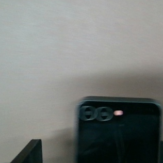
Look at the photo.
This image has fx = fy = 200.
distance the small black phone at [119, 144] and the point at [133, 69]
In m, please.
~0.064 meters.
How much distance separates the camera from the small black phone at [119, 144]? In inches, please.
~6.4 inches.
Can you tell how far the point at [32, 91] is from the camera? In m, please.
~0.188 meters.
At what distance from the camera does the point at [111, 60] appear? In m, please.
~0.174 meters.
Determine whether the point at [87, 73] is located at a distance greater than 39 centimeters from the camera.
No.
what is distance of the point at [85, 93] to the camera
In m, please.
~0.181 meters.
